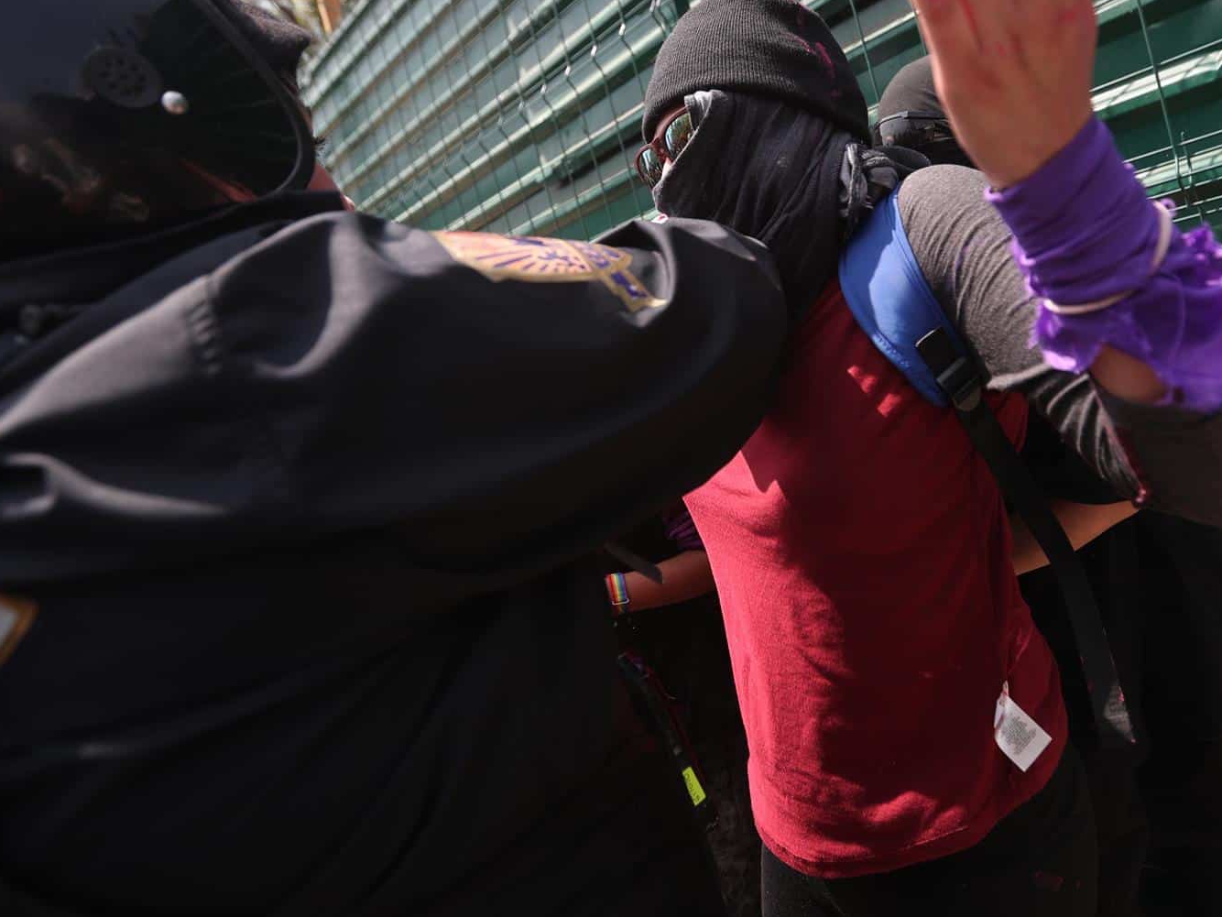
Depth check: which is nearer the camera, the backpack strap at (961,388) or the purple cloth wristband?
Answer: the purple cloth wristband
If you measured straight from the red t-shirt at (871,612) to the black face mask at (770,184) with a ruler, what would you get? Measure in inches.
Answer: 14.7 inches
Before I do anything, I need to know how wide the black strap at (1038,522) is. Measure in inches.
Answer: 0.9 inches
